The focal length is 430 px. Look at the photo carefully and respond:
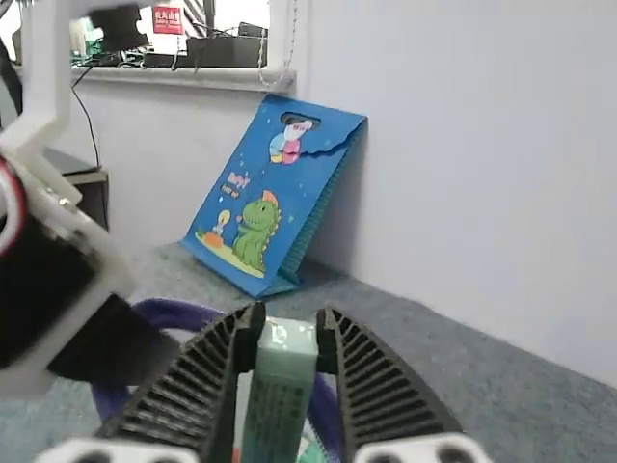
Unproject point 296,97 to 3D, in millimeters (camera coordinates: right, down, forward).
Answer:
(-31, -194, 629)

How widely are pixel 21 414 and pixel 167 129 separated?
2.207 ft

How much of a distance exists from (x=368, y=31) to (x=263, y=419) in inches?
20.11

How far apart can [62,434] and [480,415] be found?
12.63 inches

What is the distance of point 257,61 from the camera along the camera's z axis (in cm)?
71.6

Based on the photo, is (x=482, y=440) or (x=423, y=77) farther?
(x=423, y=77)

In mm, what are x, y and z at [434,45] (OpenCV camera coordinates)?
(127, -203, 476)

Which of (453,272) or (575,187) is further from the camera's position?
(453,272)

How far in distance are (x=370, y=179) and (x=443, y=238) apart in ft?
0.405

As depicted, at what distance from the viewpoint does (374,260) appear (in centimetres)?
58.4

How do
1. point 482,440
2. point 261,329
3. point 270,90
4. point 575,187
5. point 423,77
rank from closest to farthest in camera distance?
point 261,329
point 482,440
point 575,187
point 423,77
point 270,90

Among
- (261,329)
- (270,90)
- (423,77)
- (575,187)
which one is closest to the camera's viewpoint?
(261,329)

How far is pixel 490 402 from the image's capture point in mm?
367

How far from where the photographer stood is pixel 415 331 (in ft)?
1.528

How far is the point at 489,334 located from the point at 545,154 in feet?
0.655

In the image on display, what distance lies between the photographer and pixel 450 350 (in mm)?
437

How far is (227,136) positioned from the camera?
763 mm

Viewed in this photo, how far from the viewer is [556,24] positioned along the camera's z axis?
394mm

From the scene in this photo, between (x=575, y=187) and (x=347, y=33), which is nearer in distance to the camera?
(x=575, y=187)

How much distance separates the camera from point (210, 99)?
2.551ft

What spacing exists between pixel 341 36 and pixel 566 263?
1.234 ft

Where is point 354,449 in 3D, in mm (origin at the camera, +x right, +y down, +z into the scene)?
(6, 38, 77)

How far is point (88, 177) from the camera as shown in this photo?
118.7cm
